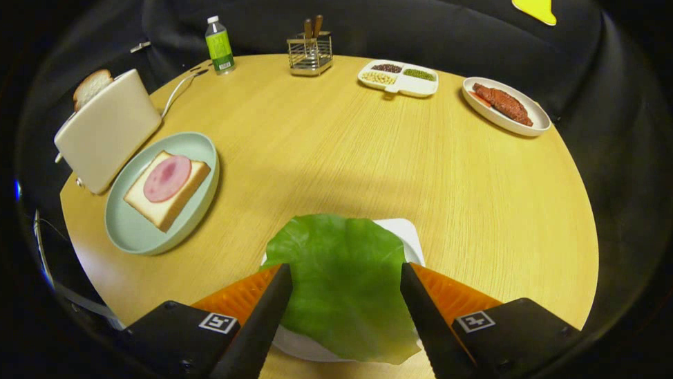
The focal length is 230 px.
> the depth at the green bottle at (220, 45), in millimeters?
Looks like 427 millimeters.
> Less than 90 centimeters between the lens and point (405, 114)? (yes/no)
yes
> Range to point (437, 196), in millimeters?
About 235 millimeters from the camera.
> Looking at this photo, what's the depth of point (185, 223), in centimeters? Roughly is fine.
It's about 18 centimeters away.
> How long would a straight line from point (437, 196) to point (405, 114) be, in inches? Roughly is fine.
Around 7 inches.
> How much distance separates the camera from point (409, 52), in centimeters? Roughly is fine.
Looks like 49 centimeters.
